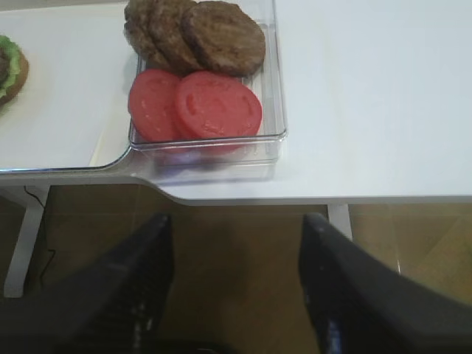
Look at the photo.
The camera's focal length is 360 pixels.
the red tomato disc at <151, 103> width estimate - 0.042 m
the brown patty at <226, 40> depth estimate - 0.355 m
the red tomato disc at <151, 103> camera distance - 0.317 m
